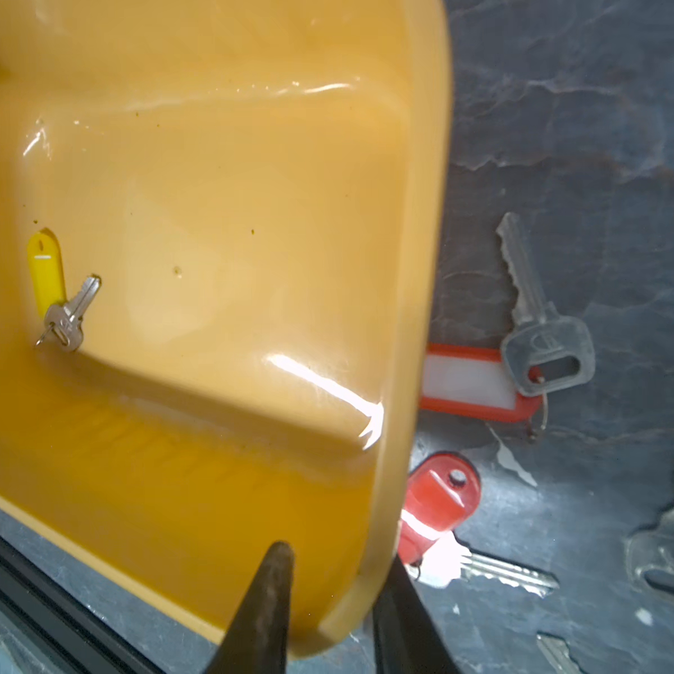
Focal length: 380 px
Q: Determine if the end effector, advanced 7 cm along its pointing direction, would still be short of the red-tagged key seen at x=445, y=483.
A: No.
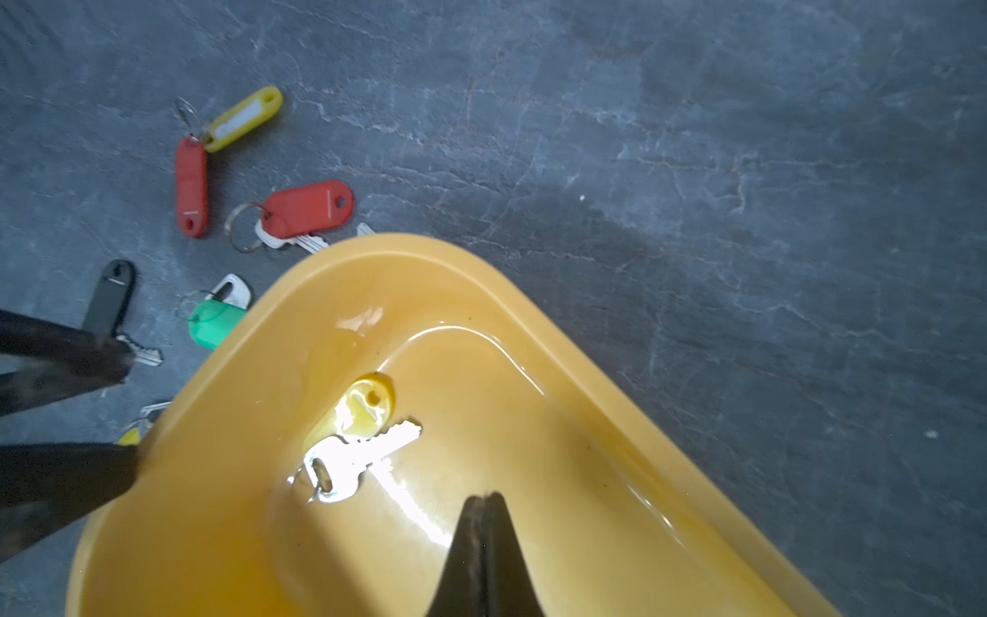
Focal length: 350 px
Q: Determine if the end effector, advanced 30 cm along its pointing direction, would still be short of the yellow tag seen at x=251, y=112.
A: No.
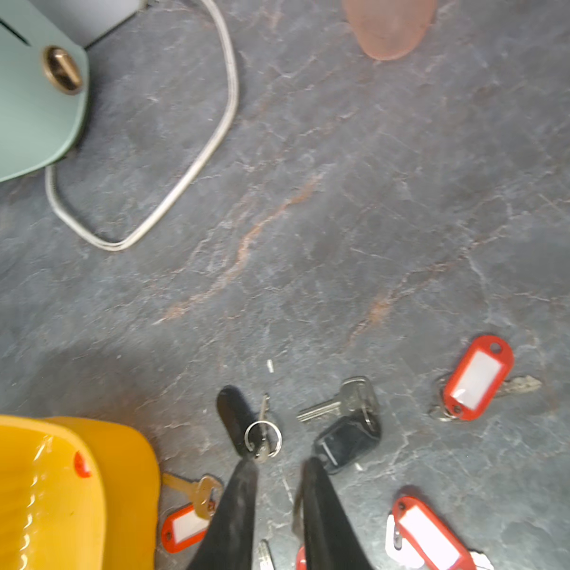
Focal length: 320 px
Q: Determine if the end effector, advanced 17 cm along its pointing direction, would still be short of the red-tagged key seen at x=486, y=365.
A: No.
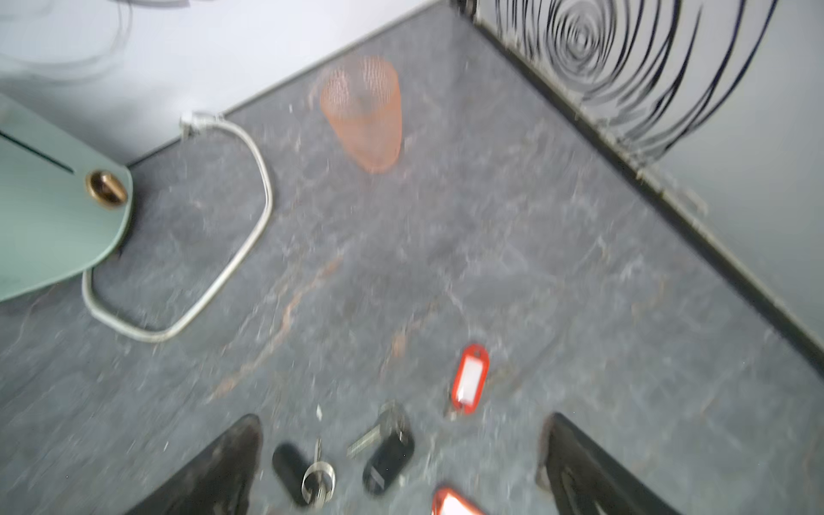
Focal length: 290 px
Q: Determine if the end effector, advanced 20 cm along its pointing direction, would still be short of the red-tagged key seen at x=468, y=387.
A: No.
